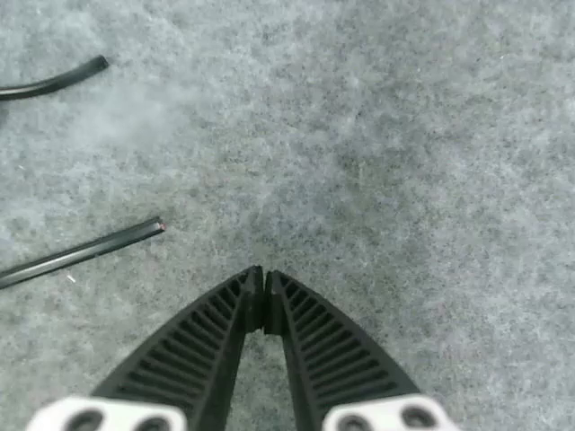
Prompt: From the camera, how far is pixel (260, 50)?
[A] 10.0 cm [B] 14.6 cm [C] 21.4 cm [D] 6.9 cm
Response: B

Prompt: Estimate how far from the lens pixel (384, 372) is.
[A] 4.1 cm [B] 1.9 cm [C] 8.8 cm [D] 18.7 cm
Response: C

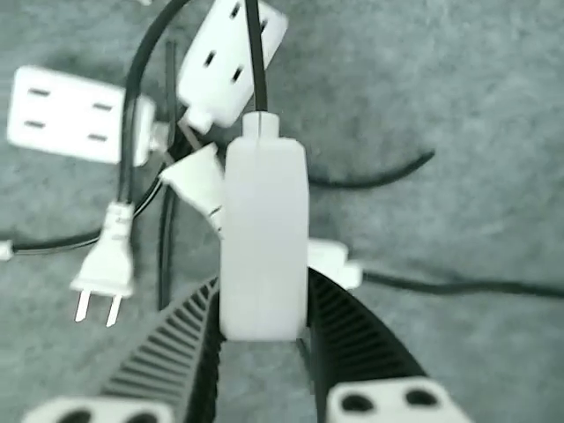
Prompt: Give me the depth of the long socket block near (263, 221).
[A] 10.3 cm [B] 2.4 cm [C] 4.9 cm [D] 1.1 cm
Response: A

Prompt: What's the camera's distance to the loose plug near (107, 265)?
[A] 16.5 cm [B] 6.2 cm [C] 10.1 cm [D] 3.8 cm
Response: A

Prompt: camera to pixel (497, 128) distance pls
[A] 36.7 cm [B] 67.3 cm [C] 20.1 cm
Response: C

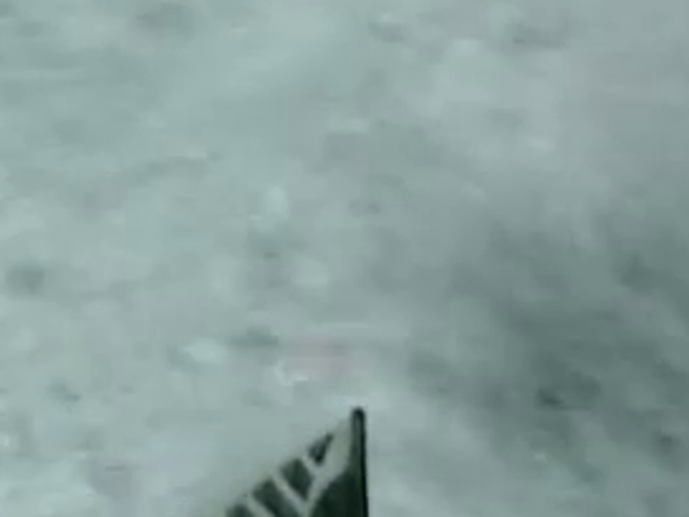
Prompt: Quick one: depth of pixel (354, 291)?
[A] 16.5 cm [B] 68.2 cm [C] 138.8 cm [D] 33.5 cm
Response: A

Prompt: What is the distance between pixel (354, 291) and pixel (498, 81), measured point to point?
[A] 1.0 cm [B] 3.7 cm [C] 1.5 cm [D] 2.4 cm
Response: B

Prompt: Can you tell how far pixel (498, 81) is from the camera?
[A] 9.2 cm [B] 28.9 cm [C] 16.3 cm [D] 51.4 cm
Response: C

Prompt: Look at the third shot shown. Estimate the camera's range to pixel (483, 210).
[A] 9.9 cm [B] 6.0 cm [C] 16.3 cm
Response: C

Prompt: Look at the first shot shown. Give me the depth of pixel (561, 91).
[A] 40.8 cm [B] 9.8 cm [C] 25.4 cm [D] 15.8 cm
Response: D

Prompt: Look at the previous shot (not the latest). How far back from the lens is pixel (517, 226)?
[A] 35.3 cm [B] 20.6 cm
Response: B

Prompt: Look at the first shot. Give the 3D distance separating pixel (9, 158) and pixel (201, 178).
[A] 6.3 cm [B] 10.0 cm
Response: A

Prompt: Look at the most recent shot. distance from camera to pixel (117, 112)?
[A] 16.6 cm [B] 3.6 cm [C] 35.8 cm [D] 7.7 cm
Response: A

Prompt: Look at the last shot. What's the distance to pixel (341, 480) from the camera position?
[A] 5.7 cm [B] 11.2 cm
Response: B

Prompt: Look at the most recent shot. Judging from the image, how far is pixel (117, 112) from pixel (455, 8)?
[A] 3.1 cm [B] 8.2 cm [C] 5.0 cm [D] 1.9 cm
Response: C

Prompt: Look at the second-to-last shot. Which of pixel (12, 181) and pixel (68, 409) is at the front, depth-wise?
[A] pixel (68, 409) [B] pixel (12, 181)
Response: A

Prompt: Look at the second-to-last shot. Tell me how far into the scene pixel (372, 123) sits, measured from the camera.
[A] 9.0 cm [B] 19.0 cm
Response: B

